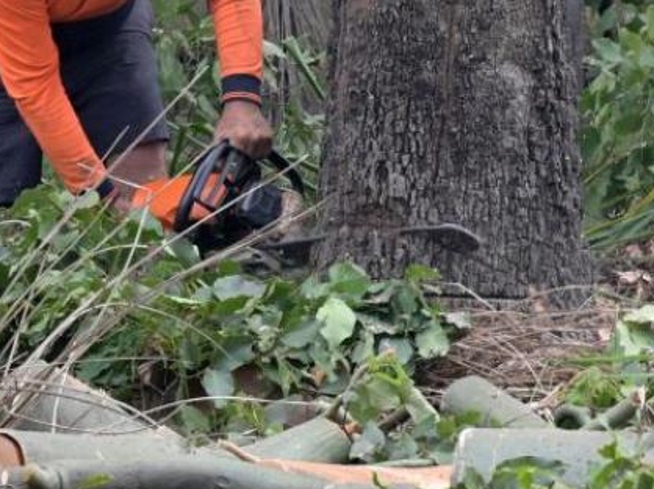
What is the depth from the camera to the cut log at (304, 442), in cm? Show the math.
Opposite edges: (244, 446), (349, 451)
Real size parallel to the image plane ~ 22.1 cm
Size in pixels = sqrt((349 - 244)**2 + (451 - 446)**2) = 105 px
Focal length ~ 4480 px
Distance = focal length * real size / size in pixels = 4480 * 22.1 / 105 = 942.9 cm
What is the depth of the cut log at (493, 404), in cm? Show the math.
Opposite edges: (443, 390), (547, 424)
Real size parallel to the image plane ~ 23.8 cm
Size in pixels = sqrt((547 - 443)**2 + (424 - 390)**2) = 109 px
Distance = focal length * real size / size in pixels = 4480 * 23.8 / 109 = 978.2 cm
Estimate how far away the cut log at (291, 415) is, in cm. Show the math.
Opposite edges: (262, 420), (327, 403)
Real size parallel to the image plane ~ 15.4 cm
Size in pixels = sqrt((327 - 262)**2 + (420 - 403)**2) = 67 px
Distance = focal length * real size / size in pixels = 4480 * 15.4 / 67 = 1029.7 cm
